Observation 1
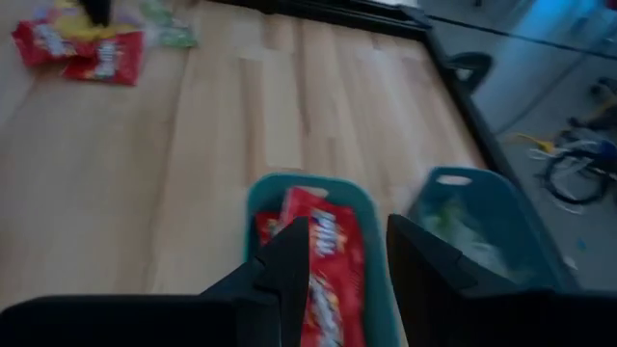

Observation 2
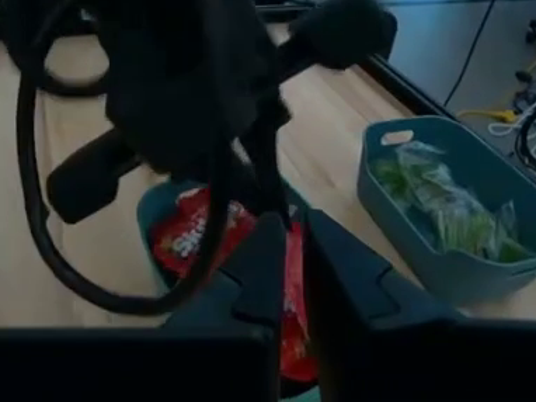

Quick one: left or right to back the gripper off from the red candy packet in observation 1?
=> Right.
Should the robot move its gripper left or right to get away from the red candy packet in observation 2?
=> Right.
